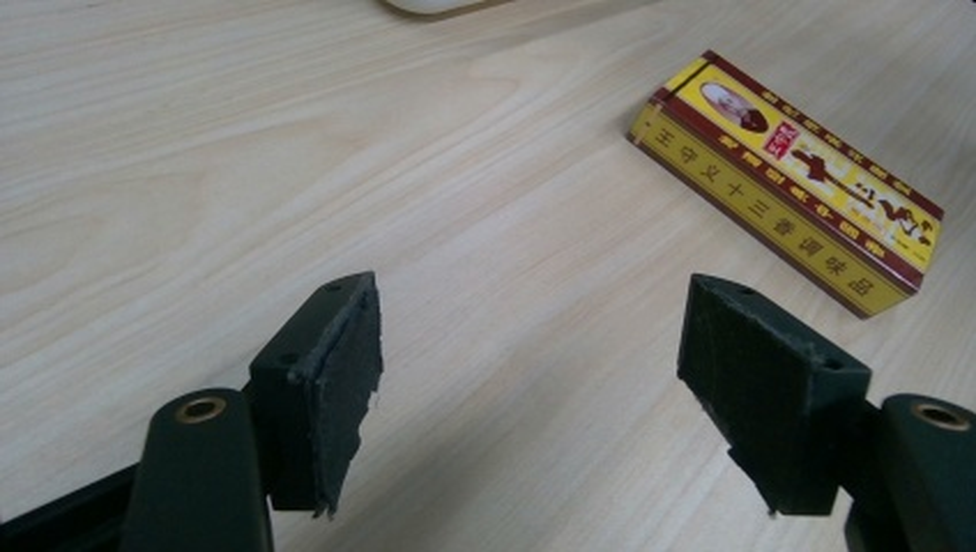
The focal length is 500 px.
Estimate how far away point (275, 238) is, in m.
0.15
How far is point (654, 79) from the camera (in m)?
0.25
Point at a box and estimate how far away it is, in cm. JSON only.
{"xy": [841, 219], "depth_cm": 18.6}
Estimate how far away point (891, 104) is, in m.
0.29
